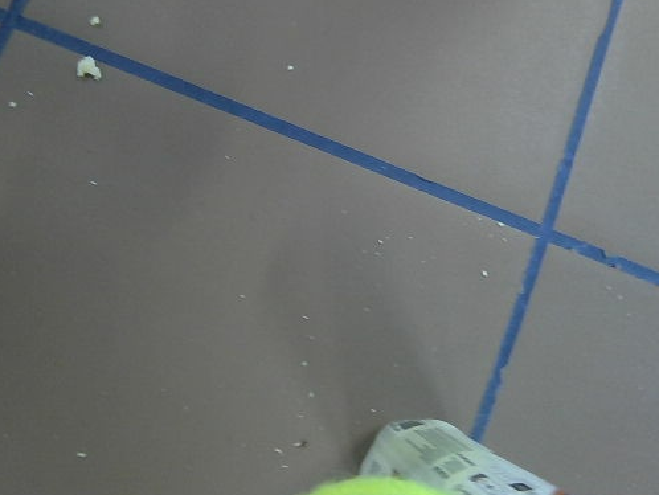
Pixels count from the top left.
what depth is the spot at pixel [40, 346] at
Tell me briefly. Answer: It's 39.4 cm away.
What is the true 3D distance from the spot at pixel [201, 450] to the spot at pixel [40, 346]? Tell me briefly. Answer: Looks like 12.3 cm.
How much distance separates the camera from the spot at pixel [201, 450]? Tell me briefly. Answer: Roughly 40.0 cm.
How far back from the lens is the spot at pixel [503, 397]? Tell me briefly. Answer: The camera is 42.9 cm from the spot at pixel [503, 397].
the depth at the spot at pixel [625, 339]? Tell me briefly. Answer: Depth: 44.4 cm.
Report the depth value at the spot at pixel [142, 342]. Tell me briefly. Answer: Maybe 40.2 cm.
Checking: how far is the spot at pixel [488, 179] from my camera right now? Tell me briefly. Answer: About 44.3 cm.
